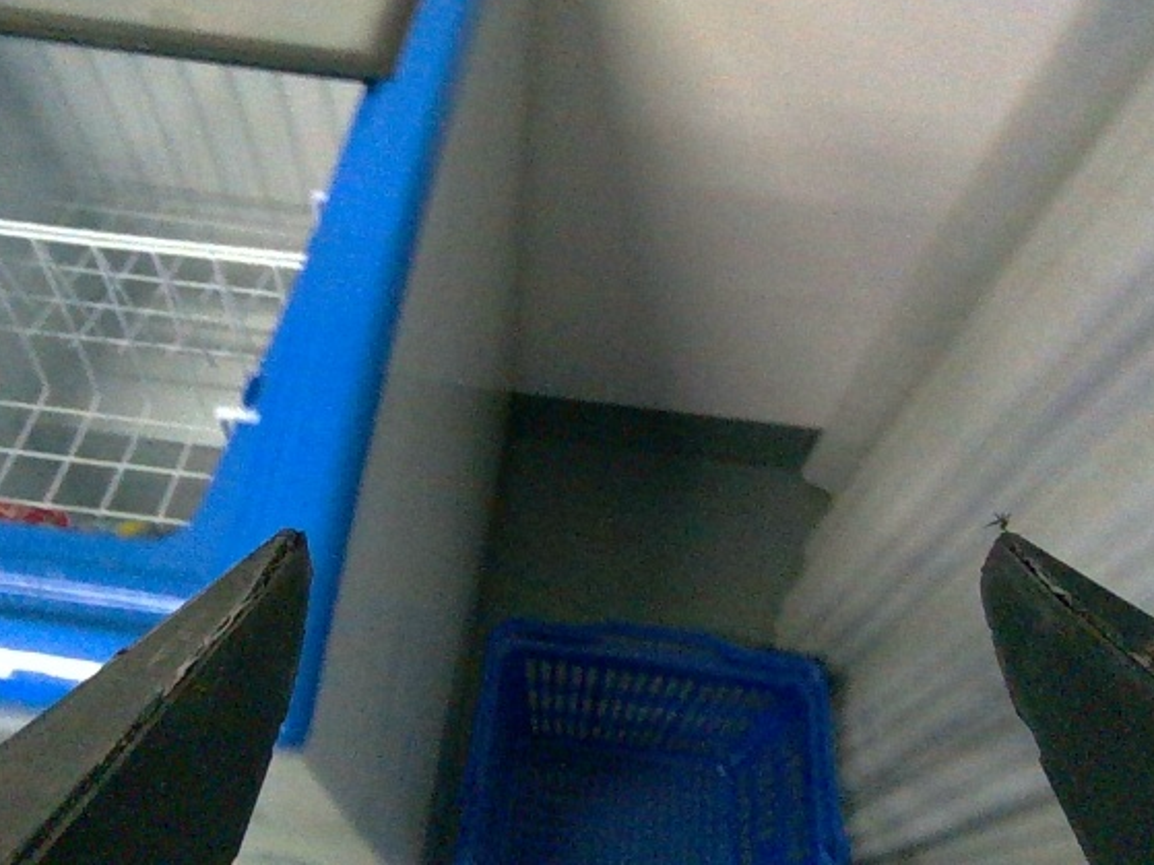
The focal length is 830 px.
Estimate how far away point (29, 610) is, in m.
0.254
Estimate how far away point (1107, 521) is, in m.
0.504
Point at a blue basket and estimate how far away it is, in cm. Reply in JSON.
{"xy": [638, 746], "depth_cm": 84.8}
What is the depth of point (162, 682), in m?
0.072
